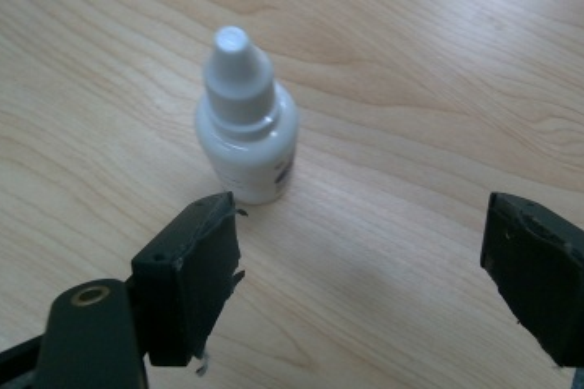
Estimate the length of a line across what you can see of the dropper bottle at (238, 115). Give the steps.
Real size ≈ 2.8 cm
Edge pixels: (197, 115), (296, 115)
Size in pixels = 296 - 197 = 99 px
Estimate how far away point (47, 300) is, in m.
0.126
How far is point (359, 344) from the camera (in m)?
0.136
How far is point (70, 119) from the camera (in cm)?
14.4
